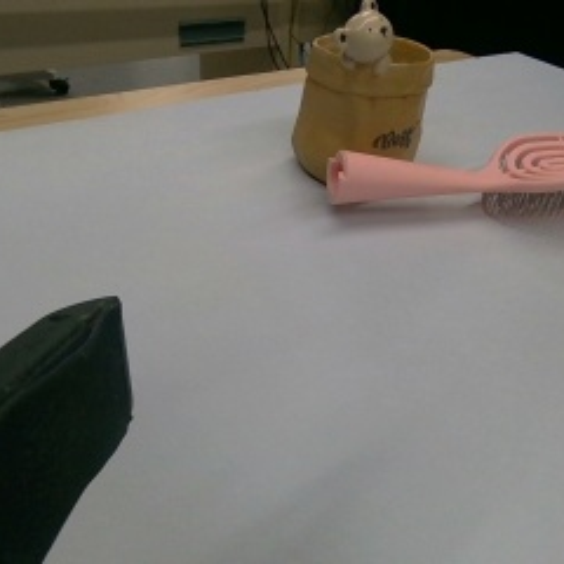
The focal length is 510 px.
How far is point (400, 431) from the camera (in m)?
0.189
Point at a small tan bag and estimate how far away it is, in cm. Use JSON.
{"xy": [363, 104], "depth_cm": 29.3}
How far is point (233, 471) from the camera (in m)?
0.170
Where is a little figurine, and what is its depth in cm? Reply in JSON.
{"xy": [365, 34], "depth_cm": 26.4}
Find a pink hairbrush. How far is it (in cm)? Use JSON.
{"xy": [515, 172], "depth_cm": 31.0}
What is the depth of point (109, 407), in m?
0.078
